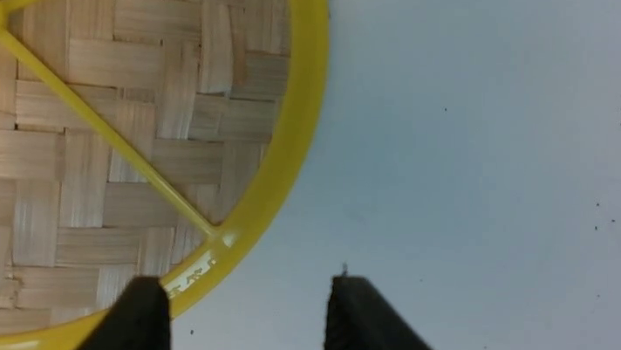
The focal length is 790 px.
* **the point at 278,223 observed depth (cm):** 28
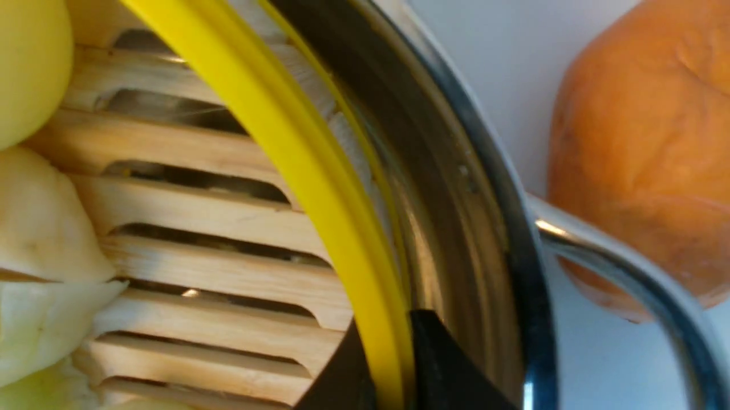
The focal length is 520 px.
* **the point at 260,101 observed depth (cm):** 6
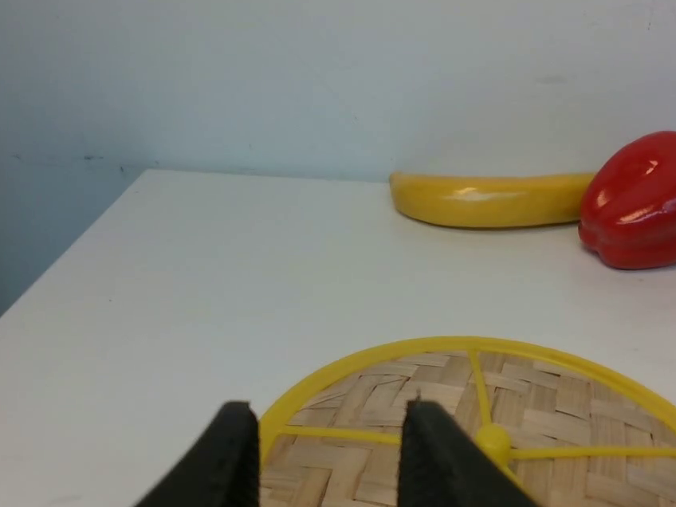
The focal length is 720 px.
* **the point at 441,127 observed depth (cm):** 56
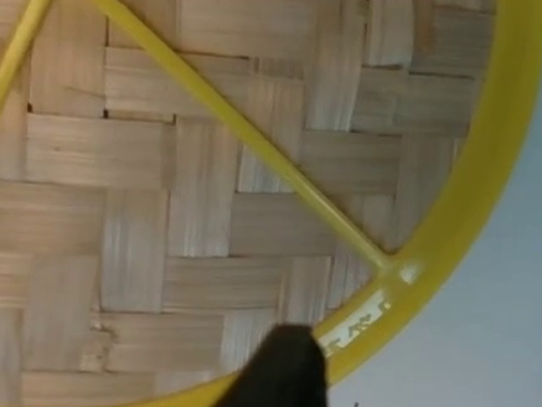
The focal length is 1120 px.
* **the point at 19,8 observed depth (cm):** 24
